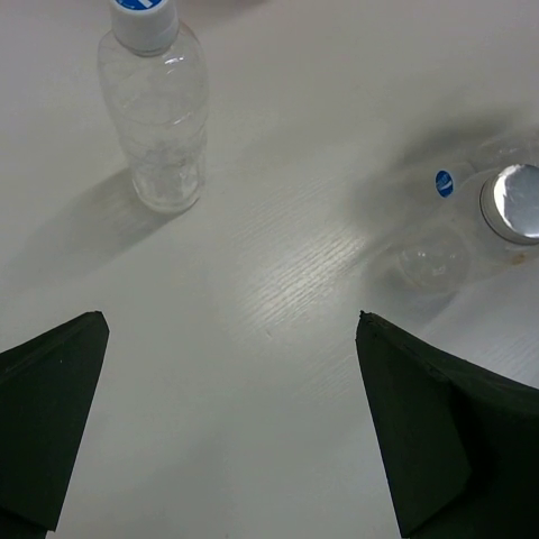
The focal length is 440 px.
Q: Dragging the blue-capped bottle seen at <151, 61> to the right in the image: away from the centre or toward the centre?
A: toward the centre
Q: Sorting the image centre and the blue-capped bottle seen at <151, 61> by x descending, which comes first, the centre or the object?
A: the centre
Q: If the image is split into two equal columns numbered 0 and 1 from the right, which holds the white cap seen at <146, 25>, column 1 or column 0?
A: column 1
